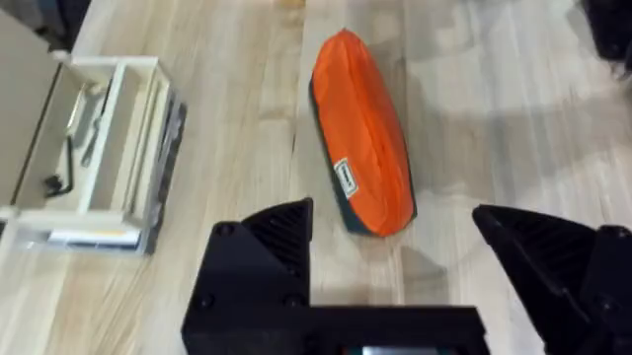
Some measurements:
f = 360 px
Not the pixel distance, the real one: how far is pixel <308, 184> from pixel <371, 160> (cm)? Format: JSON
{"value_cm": 10.9}
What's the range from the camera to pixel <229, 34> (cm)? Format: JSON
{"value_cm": 48.4}
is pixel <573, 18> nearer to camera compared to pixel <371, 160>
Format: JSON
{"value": false}
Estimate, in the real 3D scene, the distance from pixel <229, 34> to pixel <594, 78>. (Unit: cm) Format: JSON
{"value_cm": 46.8}
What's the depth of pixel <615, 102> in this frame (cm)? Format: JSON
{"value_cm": 43.2}
